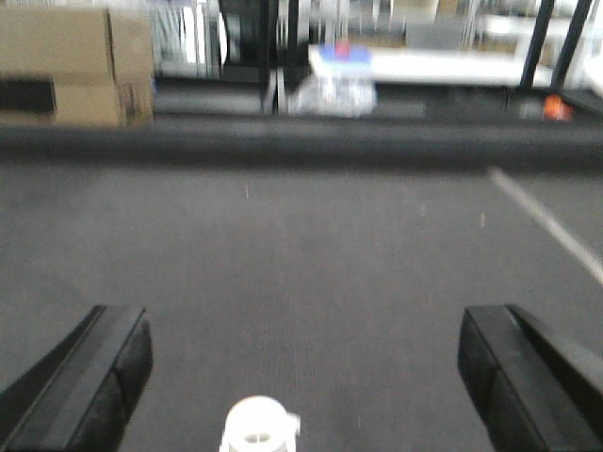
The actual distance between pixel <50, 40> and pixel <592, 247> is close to 99 cm.
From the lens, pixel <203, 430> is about 43 cm away.
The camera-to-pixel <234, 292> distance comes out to 61 cm.
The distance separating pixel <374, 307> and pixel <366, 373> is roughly 11 cm.
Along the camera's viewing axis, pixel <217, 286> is 62 cm out.
